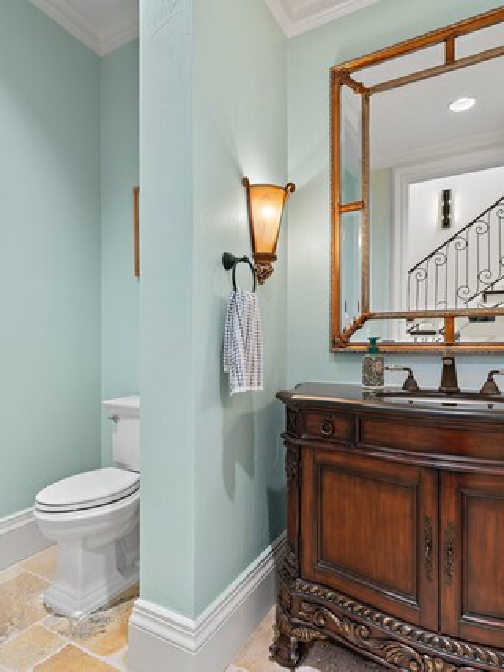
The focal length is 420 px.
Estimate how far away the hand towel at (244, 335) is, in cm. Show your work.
Edge pixels: (241, 290), (240, 393)
Real span ≈ 37.8 cm
Span in the image = √((241 - 240)² + (393 - 290)²) = 103 px
Distance from the camera = focal length · real span / span in the image = 420 · 37.8 / 103 = 154.1 cm
